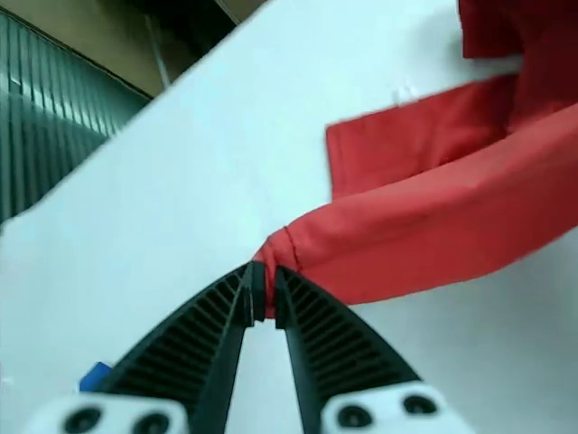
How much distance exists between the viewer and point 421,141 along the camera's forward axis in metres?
0.322

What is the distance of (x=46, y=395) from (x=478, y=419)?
430mm

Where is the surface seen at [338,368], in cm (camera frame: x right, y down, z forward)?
(1.1, 3.2, 8.7)

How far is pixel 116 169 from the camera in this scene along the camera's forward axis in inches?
20.15

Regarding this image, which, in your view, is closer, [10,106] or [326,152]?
[326,152]

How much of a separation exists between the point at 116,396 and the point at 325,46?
1.297 ft

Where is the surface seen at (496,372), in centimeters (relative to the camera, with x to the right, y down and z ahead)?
(13.1, 9.8, 25.9)

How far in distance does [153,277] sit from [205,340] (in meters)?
0.346

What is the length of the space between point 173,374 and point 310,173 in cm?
29.7

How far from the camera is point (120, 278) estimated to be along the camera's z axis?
0.444 meters

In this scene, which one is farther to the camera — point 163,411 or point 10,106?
point 10,106

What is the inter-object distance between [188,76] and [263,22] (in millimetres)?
112

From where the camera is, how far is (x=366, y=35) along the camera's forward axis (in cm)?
38.9

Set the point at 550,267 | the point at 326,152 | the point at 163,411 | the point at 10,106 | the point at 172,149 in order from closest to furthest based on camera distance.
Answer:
the point at 163,411 → the point at 550,267 → the point at 326,152 → the point at 172,149 → the point at 10,106

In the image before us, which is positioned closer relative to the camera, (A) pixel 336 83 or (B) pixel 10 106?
(A) pixel 336 83

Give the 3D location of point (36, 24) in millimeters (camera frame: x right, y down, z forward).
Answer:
(-789, -603, 1272)

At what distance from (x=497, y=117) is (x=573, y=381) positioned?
0.183 metres

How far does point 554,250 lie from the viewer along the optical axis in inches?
10.41

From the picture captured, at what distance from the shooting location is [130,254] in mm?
449

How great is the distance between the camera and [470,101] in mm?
312

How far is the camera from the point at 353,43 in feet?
1.290

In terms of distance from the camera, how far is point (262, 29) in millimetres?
464

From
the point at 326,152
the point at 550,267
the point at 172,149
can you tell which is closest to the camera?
the point at 550,267
